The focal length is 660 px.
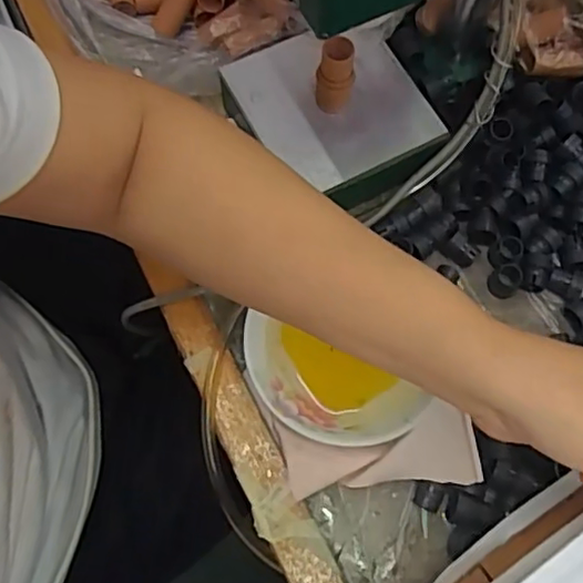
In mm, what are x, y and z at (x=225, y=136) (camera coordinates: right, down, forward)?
(-32, -75, 315)

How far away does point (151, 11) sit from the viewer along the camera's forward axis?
0.542 meters

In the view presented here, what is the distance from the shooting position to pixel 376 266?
29.6cm

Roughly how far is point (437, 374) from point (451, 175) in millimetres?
238

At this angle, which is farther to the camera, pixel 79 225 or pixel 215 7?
pixel 215 7

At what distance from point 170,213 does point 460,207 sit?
240 mm

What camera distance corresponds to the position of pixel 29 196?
317mm

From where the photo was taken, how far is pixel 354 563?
0.421 m

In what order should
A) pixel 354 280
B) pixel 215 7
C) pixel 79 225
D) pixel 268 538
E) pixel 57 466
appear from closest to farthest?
pixel 354 280
pixel 79 225
pixel 268 538
pixel 57 466
pixel 215 7

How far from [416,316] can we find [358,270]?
3.2cm

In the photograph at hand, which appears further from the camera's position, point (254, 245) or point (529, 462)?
point (529, 462)

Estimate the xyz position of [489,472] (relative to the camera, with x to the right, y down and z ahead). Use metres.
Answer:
(0.125, 0.113, 0.420)

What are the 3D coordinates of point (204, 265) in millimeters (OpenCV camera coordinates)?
(-42, -13, 322)

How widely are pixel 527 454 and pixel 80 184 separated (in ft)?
1.007

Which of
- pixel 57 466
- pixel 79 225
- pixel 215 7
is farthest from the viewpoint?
pixel 215 7

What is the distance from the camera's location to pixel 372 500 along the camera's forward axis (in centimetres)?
43.1

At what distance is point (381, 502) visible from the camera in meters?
0.431

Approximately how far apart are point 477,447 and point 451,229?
0.152 meters

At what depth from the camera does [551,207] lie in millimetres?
465

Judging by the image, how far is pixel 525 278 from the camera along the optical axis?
0.455m

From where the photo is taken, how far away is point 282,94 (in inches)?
17.93

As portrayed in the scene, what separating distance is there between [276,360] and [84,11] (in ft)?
1.032

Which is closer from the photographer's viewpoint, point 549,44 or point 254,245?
point 254,245
